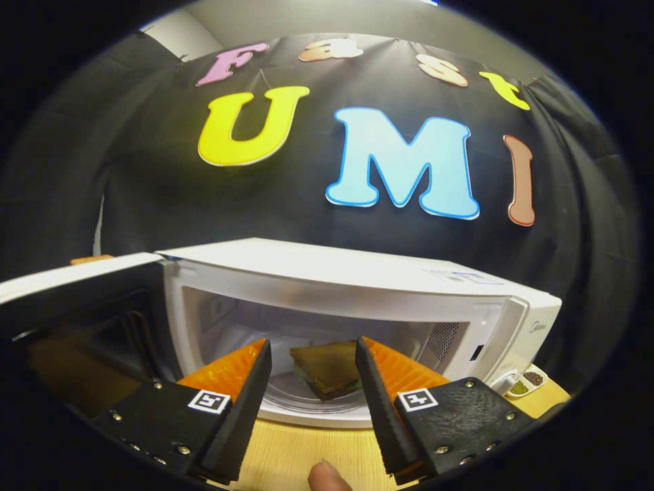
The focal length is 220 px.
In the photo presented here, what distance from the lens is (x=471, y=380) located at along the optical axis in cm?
6.6

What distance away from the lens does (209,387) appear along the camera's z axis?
2.84 inches

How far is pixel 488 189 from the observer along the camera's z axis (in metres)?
0.419

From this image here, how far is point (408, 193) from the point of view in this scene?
43.8 cm

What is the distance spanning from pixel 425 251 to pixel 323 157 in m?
0.321

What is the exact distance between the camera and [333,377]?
0.220 meters

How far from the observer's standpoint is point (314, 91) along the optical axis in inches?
18.55

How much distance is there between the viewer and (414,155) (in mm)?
433

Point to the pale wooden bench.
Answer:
(296, 457)

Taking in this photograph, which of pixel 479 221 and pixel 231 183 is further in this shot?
pixel 231 183

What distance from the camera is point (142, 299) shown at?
0.415ft

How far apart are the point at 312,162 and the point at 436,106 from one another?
39.9 cm

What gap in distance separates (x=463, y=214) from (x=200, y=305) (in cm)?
51.4

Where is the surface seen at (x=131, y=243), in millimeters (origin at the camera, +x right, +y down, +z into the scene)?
(-628, -18, 518)

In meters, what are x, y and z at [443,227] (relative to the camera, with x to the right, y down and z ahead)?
(0.252, -0.047, 0.435)

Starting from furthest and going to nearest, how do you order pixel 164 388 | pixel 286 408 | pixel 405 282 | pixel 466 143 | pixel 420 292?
pixel 466 143
pixel 286 408
pixel 405 282
pixel 420 292
pixel 164 388

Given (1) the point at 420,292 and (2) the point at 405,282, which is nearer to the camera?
(1) the point at 420,292

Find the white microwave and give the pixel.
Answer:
(349, 272)

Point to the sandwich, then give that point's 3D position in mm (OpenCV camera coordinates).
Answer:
[327,368], at (2, 173, 236)

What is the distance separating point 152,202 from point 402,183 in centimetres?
67.7
